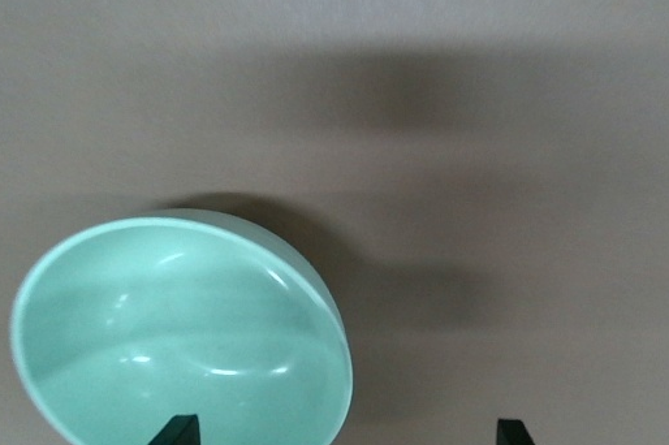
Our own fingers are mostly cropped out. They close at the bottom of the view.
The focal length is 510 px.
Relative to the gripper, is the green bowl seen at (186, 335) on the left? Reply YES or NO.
YES
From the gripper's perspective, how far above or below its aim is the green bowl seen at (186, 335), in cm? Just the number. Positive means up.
0.5
